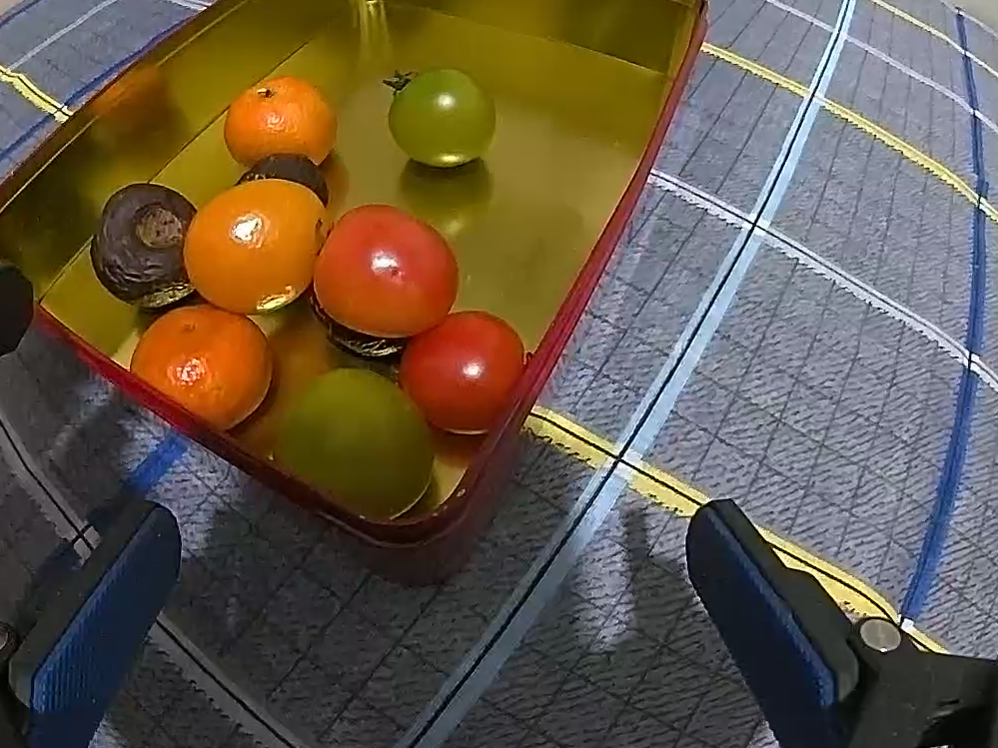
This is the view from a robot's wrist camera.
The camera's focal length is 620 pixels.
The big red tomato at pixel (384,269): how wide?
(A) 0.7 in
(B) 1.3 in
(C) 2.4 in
B
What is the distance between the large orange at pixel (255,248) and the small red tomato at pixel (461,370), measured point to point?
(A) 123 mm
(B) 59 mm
B
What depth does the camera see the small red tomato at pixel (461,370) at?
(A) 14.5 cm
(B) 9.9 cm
A
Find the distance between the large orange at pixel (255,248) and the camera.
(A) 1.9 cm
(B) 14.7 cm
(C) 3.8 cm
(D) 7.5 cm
B
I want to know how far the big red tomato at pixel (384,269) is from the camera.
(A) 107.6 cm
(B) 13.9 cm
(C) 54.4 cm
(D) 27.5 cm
B
